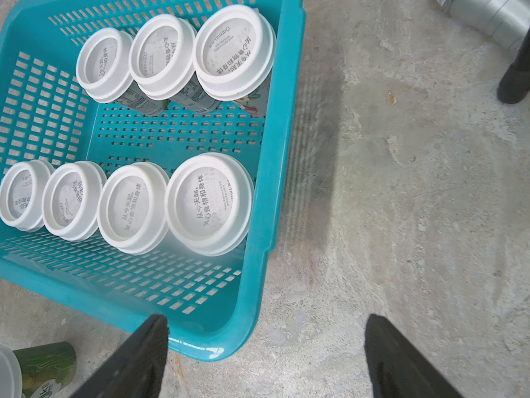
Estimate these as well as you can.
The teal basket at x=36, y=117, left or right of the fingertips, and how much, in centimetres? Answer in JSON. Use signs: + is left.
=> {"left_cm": 28.6}
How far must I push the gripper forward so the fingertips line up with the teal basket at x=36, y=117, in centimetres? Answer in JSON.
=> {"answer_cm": 25.8}
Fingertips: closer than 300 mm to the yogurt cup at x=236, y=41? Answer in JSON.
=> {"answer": true}
